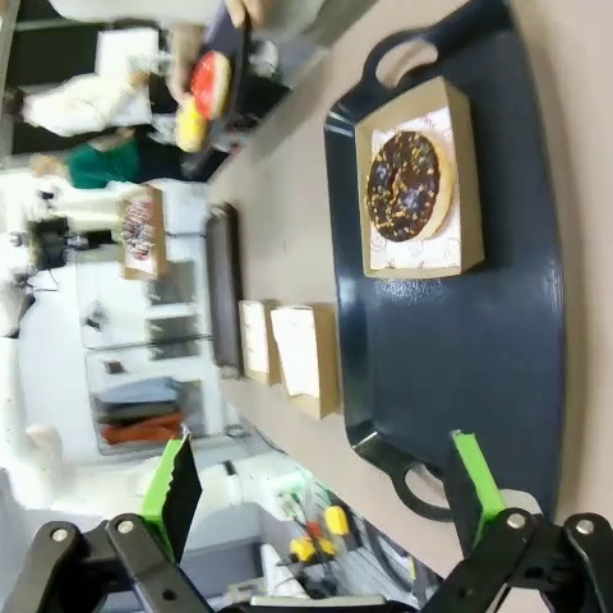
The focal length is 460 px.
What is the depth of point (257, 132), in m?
0.77
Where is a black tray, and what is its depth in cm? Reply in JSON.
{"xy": [460, 351], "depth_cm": 35.7}
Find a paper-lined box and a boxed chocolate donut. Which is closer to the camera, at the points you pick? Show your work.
Paper-lined box: pixel (304, 328), depth ≈ 60.6 cm
Boxed chocolate donut: pixel (420, 217), depth ≈ 33.6 cm
Compare the depths: 33.6 < 60.6
Closer: boxed chocolate donut
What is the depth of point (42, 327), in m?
3.70
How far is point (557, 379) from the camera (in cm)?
26.2
